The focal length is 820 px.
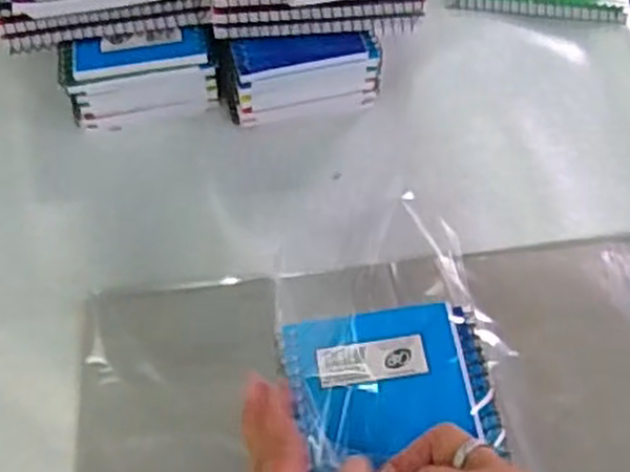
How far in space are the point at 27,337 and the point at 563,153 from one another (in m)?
0.34

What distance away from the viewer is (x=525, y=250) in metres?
0.49

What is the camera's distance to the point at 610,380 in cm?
44.5

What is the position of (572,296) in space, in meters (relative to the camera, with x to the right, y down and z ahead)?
(0.148, 0.033, 0.475)

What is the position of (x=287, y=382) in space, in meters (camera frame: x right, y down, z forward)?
(-0.012, 0.066, 0.383)

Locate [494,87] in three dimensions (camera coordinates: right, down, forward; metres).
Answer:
(0.123, -0.103, 0.556)

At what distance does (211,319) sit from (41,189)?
0.15m

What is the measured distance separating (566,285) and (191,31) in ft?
0.89

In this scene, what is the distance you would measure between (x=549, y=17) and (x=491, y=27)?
0.04 meters

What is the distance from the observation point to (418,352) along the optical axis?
0.39 meters

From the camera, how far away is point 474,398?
0.38 meters

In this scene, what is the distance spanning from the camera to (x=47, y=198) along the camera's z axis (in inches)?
20.15

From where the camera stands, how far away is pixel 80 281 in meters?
0.47

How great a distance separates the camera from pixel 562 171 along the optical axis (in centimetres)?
52.0

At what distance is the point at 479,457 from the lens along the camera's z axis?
0.32m

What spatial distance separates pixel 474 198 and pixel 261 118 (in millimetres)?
147

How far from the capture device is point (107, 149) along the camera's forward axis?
21.02 inches
